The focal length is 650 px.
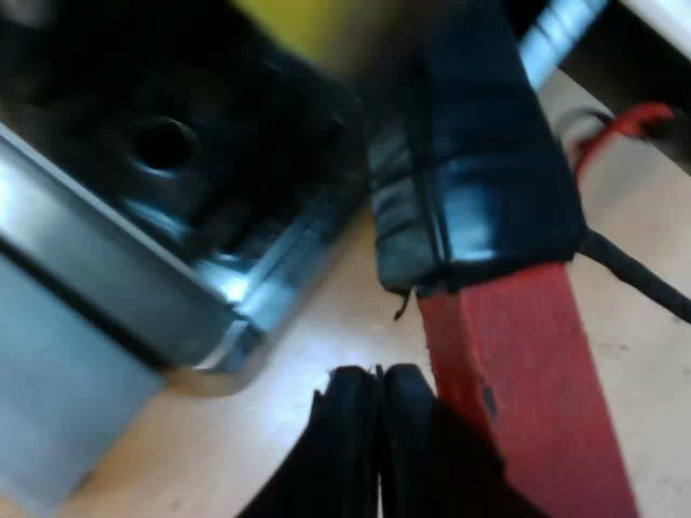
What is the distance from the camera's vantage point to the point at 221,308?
0.700ft

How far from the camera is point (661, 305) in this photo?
1.108ft

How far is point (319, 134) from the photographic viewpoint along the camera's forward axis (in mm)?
237

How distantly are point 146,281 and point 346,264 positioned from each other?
0.334ft

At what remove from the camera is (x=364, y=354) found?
282mm

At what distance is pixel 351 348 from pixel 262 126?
0.336ft

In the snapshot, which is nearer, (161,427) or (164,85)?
(164,85)

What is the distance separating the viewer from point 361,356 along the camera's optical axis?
0.282m

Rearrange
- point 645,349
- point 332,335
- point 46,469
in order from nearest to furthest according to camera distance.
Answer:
point 46,469, point 332,335, point 645,349

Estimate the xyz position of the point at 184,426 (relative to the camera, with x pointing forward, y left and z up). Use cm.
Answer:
(25.3, 6.5, -5.8)

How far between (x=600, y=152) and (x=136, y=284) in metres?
0.250

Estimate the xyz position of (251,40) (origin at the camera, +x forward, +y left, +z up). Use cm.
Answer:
(23.8, 3.7, 8.5)

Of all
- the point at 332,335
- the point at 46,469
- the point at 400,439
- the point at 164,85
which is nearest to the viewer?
the point at 400,439

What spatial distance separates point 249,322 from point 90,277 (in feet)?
0.167

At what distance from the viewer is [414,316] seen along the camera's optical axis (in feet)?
0.961

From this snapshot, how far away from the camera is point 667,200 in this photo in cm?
35.3

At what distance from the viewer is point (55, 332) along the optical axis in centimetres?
19.9

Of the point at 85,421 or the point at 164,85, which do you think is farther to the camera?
the point at 164,85

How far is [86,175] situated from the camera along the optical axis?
0.208 metres

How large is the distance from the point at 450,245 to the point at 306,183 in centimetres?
14.6

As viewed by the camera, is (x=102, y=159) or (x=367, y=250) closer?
(x=102, y=159)

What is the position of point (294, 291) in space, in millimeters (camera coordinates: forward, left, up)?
(226, 21, -6)

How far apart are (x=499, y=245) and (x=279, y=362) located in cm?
19.0
